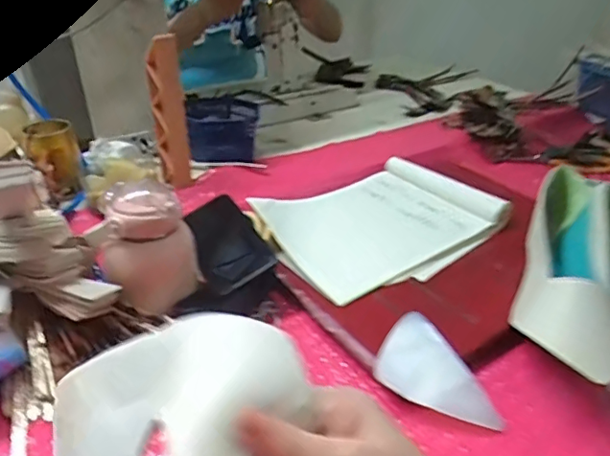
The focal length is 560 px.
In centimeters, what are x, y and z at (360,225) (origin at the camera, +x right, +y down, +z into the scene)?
(7.3, -0.3, 73.6)

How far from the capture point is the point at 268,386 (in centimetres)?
25.6

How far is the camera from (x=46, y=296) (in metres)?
0.511

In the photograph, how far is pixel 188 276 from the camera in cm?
60.0

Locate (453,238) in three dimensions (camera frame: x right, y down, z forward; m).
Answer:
(0.185, 0.013, 0.693)

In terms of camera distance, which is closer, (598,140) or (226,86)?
(598,140)

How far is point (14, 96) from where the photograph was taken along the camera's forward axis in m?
0.810

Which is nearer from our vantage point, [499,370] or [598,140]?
[499,370]

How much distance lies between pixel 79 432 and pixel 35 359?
0.746 feet

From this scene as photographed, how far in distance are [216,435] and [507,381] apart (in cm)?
35.7

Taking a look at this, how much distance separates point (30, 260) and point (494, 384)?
43.7cm

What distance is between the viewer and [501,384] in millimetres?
508

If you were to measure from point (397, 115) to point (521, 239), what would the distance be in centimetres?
52.3

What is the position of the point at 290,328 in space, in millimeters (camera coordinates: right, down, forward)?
(-16, 105, 580)

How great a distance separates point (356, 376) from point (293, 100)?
66.9 cm

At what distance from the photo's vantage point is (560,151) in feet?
3.125

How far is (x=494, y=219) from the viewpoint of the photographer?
71.9 cm

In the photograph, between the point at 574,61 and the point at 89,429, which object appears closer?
the point at 89,429

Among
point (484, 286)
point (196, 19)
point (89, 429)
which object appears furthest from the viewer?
point (196, 19)

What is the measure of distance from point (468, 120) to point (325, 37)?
54.4 cm

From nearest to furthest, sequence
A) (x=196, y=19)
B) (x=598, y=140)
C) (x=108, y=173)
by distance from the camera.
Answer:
(x=108, y=173)
(x=598, y=140)
(x=196, y=19)

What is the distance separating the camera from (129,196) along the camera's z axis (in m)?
0.552

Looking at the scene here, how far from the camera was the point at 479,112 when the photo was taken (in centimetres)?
102.4
